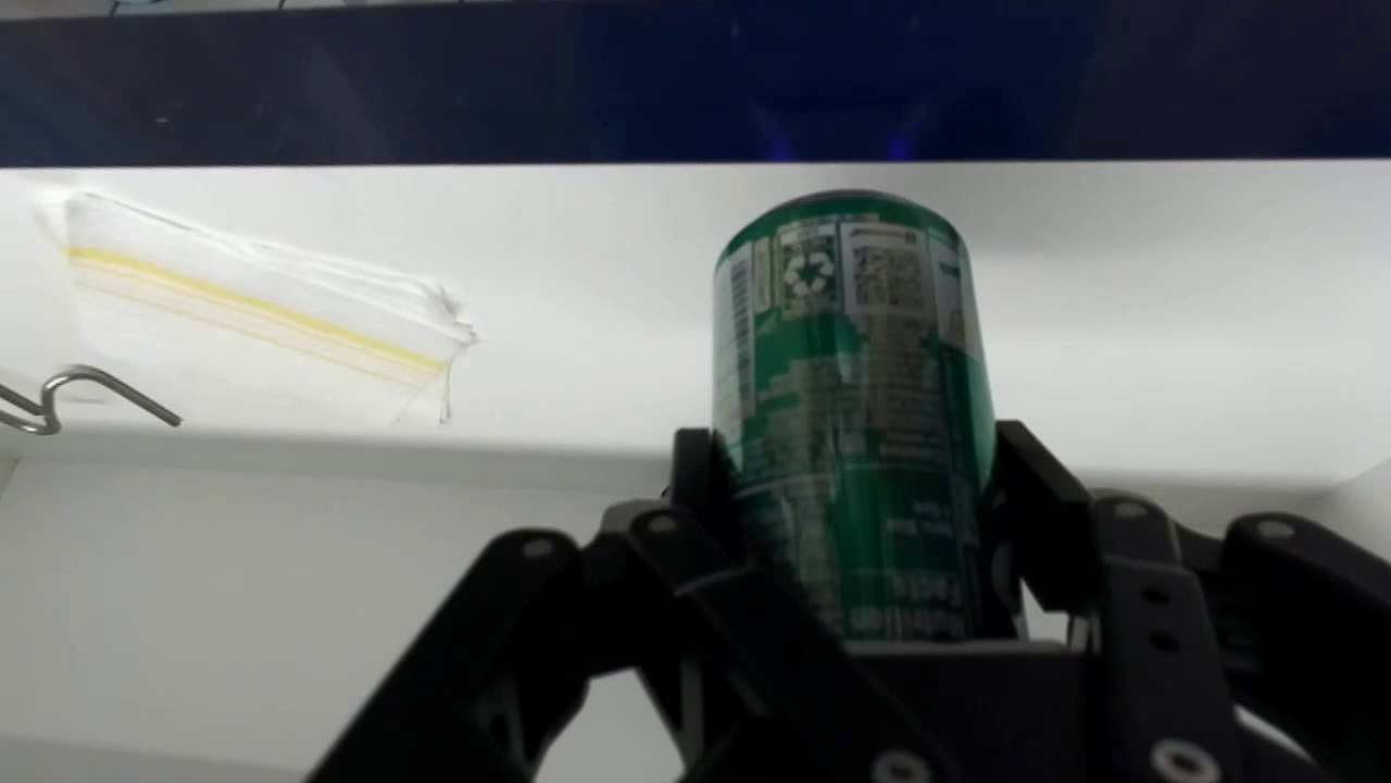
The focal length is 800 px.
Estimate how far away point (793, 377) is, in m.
0.14
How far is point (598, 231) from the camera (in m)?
0.27
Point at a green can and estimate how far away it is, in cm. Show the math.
Position in the image: (852, 389)
Endpoints: (716, 434), (991, 406)
Span in the image = √((991 - 716)² + (434 - 406)²) = 276 px
Real span ≈ 5.2 cm
Distance = focal length · real span / span in the image = 800 · 5.2 / 276 = 15.1 cm
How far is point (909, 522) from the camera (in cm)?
12.9
